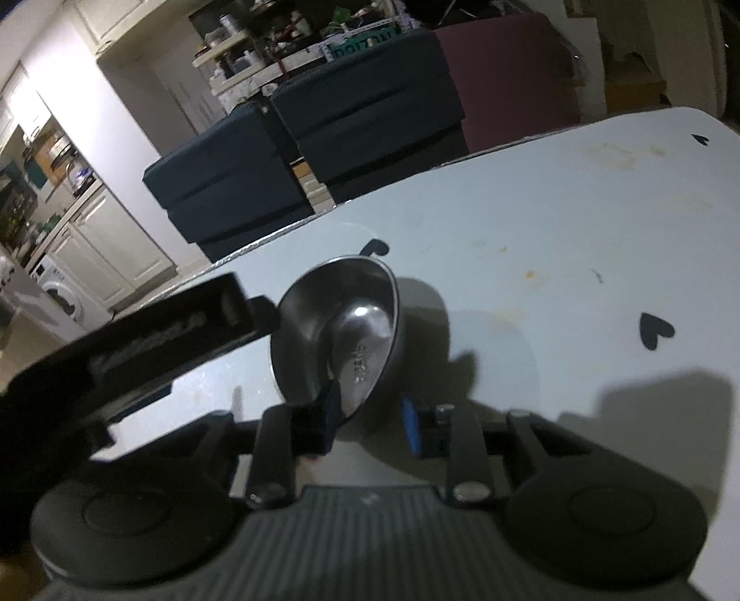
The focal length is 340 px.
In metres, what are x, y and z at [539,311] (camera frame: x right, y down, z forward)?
(0.104, -0.002, 0.199)

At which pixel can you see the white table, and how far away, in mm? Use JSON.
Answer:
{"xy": [577, 222], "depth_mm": 229}

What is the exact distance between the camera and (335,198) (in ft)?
2.585

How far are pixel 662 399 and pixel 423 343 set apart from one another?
154mm

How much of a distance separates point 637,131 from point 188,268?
7.977 ft

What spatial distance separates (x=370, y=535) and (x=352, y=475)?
0.144m

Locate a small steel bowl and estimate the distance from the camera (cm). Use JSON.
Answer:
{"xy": [342, 318], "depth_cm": 22.0}

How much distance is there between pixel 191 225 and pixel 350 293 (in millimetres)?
757

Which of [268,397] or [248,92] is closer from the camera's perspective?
[268,397]

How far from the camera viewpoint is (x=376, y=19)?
1.221 m

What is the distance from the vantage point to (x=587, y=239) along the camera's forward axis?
0.216 m

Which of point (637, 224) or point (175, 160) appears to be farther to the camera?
point (175, 160)

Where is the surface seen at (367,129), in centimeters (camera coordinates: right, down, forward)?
(-1.6, -40.7, 67.8)

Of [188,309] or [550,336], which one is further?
[550,336]

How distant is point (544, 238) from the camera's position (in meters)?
0.232

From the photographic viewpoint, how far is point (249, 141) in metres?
0.601

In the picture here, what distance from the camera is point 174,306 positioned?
0.102 meters

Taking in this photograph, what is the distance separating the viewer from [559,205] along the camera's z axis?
0.808 feet

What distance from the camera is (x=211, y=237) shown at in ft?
2.682
